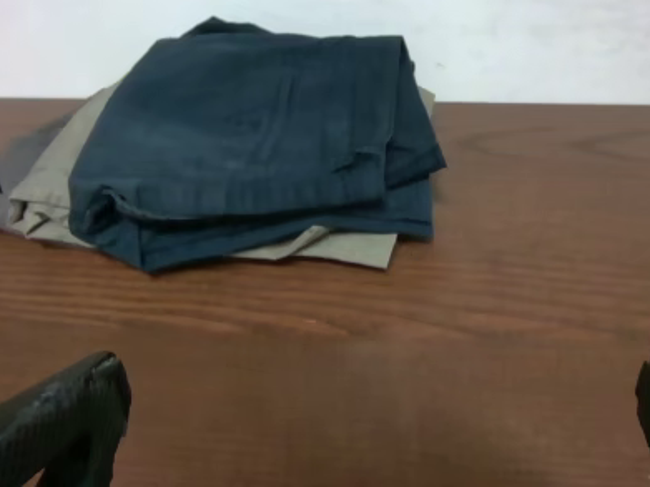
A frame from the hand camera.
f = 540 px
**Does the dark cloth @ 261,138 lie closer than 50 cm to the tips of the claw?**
yes

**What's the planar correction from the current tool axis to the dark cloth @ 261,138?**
left by 9.5 cm, down by 7.7 cm

